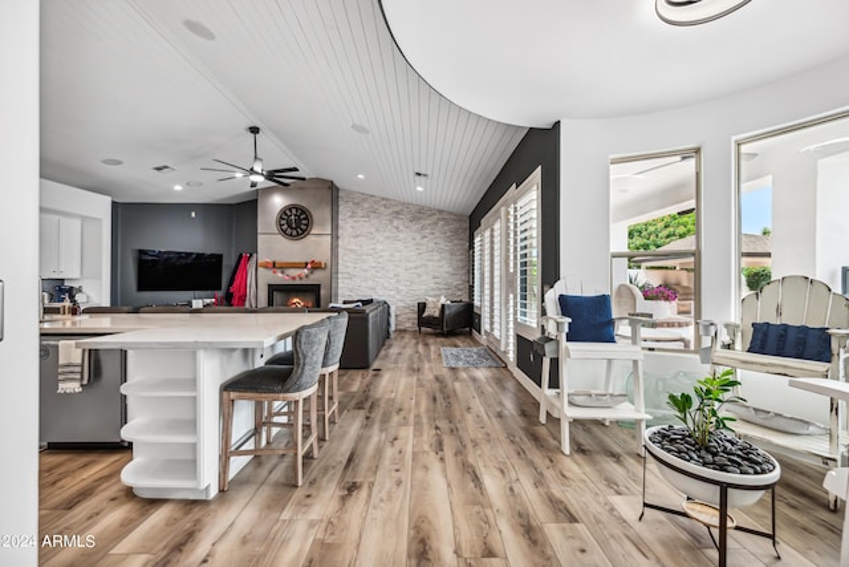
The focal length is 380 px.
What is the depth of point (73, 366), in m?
2.297
